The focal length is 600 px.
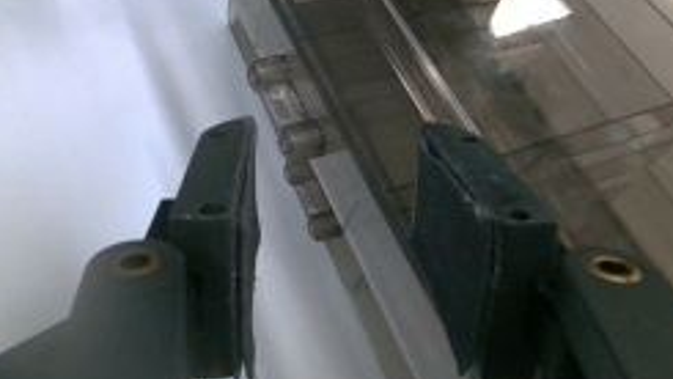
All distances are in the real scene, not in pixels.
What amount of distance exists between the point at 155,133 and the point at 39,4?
0.329 feet

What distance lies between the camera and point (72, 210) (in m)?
0.234

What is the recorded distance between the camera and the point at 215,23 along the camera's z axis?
298 millimetres

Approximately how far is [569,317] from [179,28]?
26.3 cm

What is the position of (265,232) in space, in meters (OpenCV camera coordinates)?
(-0.030, 0.017, 0.246)

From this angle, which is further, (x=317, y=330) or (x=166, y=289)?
(x=317, y=330)

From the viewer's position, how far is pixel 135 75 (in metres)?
0.272

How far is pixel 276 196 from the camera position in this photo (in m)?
0.256

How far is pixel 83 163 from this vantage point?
0.244 meters

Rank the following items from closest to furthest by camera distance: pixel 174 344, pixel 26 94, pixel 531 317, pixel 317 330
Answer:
pixel 174 344
pixel 531 317
pixel 317 330
pixel 26 94

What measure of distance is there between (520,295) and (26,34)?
0.273 m

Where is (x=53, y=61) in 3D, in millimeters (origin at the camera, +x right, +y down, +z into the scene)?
(-134, -60, 267)

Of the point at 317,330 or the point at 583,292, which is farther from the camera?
the point at 317,330

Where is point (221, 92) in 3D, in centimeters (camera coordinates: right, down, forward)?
(-5.5, -4.6, 27.7)

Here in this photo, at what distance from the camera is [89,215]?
9.21 inches

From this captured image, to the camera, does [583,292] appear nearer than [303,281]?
Yes

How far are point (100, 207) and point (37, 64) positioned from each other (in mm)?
84

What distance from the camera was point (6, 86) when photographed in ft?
0.837

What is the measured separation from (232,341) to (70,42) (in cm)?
24.5

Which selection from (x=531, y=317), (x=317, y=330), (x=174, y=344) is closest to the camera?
(x=174, y=344)

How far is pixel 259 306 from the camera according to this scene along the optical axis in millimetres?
231

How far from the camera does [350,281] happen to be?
233 millimetres
